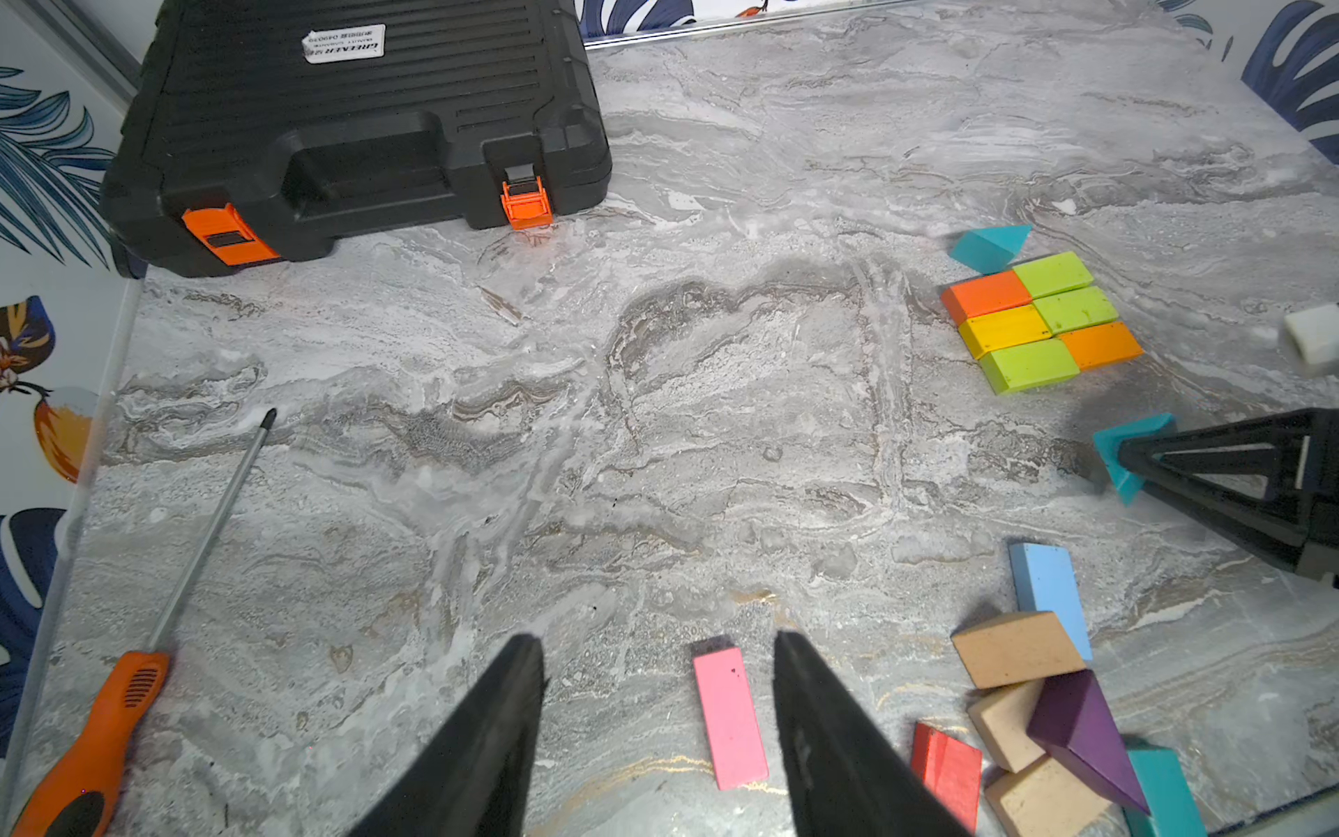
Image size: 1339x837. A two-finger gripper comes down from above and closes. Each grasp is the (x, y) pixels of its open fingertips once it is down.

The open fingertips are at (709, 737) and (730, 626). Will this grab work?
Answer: No

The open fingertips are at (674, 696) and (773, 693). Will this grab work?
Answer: Yes

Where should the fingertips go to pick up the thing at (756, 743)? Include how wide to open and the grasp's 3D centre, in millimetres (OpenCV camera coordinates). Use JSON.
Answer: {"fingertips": [[686, 723], [769, 702]], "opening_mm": 50, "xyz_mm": [40, 173, 273]}

